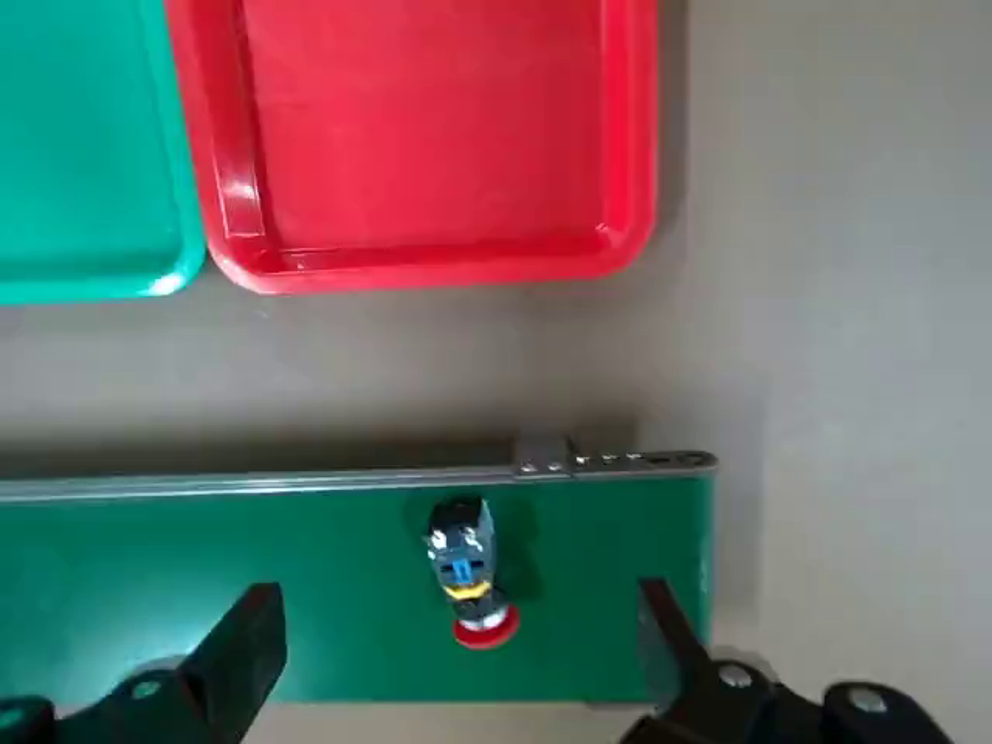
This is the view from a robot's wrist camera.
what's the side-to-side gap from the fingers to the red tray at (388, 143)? Left: 5.9 centimeters.
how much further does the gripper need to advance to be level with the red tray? 22.6 centimeters.
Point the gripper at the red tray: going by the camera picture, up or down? Up.
